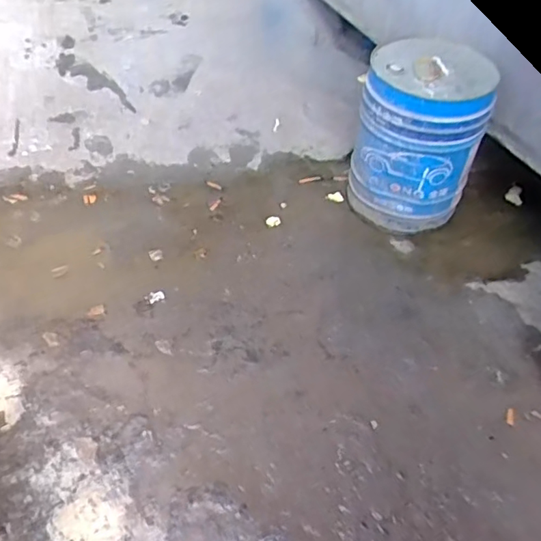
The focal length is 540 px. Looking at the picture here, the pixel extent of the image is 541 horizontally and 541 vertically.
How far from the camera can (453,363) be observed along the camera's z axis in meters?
1.007

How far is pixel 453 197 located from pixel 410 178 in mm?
113

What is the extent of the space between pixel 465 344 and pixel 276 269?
0.407 metres

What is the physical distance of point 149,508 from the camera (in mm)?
833

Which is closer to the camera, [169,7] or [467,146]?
[467,146]

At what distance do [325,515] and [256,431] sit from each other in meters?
0.173

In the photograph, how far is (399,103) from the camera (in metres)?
1.023

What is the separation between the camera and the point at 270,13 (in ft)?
5.902

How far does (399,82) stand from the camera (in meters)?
1.031

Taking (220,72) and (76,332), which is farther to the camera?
(220,72)

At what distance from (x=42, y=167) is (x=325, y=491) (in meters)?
1.049

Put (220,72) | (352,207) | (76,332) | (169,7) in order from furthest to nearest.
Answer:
(169,7)
(220,72)
(352,207)
(76,332)

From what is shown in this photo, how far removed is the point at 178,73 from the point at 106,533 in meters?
1.240

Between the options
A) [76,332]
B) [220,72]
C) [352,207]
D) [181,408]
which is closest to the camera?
[181,408]

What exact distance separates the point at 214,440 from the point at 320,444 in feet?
0.585

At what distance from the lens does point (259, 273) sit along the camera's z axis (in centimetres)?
116.6

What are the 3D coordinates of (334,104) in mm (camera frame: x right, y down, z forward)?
(181, -471, 1540)

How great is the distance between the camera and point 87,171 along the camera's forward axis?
139.3cm

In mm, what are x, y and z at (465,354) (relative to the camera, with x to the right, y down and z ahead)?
(362, 155, 1009)

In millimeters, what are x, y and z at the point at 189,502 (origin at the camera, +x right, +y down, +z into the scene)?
(-125, 358, 840)

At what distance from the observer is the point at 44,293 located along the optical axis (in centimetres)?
112.8

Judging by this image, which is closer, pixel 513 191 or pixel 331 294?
pixel 331 294

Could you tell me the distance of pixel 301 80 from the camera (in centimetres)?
162.2
